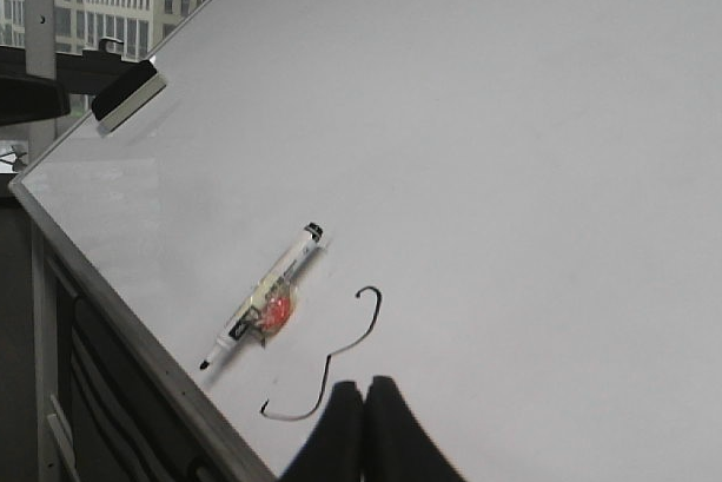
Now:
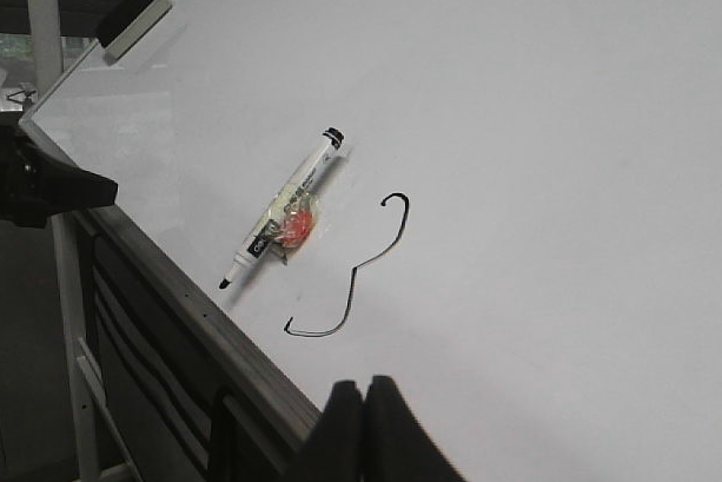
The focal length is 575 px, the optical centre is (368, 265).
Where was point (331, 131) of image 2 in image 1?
[312, 226]
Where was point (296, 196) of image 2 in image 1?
[276, 284]
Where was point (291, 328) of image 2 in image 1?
[267, 410]
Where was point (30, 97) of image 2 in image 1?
[20, 158]
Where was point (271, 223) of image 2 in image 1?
[252, 309]
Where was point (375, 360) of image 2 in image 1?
hidden
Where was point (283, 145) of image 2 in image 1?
[266, 231]
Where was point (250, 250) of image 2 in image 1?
[231, 334]
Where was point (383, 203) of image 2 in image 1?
[357, 295]
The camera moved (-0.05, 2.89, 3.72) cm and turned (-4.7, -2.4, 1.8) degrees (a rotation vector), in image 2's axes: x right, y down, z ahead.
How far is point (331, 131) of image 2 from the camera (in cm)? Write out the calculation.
Same point in image 1: (312, 226)
Lens distortion: small
Corrected for the turn = (312, 226) rotated by (4.7, 2.4, -1.8) degrees = (334, 180)
Parallax in y = 180 − 131 = 49 px
Pixels from centre = 180 − 265 = -85 px
Depth = (focal length × move down − pixels from centre × move ahead) ÷ parallax = (575 × 2.89 − (-85) × 3.72) ÷ 49 = (1661.75 − (-316.2)) ÷ 49 = 1977.95 ÷ 49 = 40.4 cm
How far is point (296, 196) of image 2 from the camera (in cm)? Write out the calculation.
Same point in image 1: (276, 284)
Lens distortion: small
Corrected for the turn = (276, 284) rotated by (4.7, 2.4, -1.8) degrees = (300, 239)
Parallax in y = 239 − 196 = 43 px
Pixels from centre = 239 − 265 = -26 px
Depth = (focal length × move down − pixels from centre × move ahead) ÷ parallax = (575 × 2.89 − (-26) × 3.72) ÷ 43 = (1661.75 − (-96.72)) ÷ 43 = 1758.47 ÷ 43 = 40.9 cm
